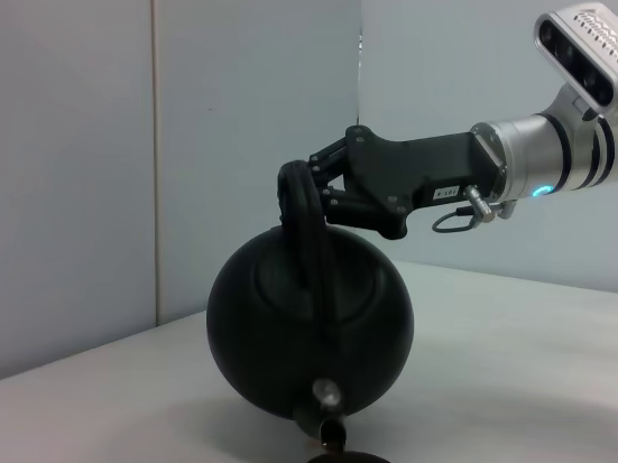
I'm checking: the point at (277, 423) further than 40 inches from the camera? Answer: Nope
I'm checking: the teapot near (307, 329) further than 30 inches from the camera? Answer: Nope
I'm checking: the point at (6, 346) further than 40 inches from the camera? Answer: Nope
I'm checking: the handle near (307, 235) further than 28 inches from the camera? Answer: Nope
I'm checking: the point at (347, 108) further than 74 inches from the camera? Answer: Nope
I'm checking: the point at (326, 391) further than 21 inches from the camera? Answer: Nope
